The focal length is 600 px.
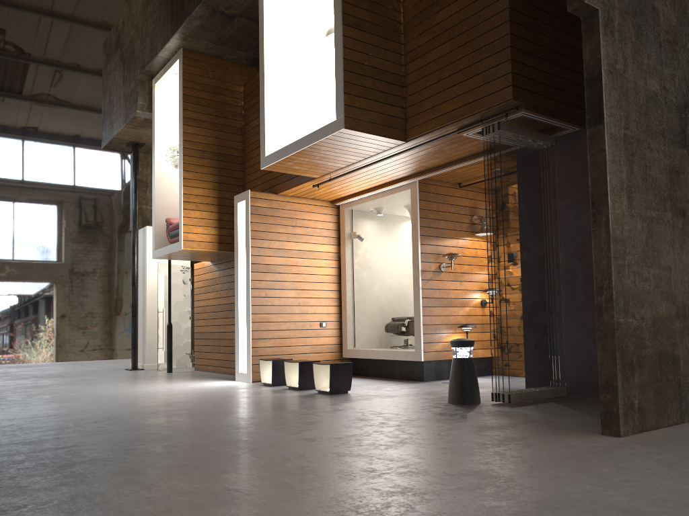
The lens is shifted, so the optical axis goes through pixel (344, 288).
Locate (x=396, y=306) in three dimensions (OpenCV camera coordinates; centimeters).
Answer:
(96, 34, 1097)

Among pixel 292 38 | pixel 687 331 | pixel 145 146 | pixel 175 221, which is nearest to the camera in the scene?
pixel 687 331

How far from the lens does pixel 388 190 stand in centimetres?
945

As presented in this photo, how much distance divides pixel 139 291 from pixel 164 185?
3.27m

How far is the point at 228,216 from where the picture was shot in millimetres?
10617

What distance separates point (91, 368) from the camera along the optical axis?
46.1ft

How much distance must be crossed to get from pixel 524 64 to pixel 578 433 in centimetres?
373

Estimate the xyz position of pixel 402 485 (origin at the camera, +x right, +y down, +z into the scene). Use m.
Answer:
(0.31, 1.04, 3.13)

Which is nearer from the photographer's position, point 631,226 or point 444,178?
point 631,226

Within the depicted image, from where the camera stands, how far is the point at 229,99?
424 inches

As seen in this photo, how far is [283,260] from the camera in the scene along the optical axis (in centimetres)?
985

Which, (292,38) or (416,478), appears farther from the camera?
(292,38)

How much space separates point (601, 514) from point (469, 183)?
7092 millimetres

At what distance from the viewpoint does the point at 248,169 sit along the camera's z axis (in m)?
10.7

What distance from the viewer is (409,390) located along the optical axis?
7.77 metres

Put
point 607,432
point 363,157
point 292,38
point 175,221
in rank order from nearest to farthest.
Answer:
1. point 607,432
2. point 363,157
3. point 292,38
4. point 175,221

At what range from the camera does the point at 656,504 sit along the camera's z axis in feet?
8.90

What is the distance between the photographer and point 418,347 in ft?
28.9

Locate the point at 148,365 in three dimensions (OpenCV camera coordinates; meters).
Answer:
(-4.33, 1.73, 13.16)

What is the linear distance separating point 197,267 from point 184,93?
3.73 meters

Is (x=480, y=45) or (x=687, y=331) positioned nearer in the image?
(x=687, y=331)

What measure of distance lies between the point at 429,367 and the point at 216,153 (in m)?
5.29

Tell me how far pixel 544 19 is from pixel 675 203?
102 inches
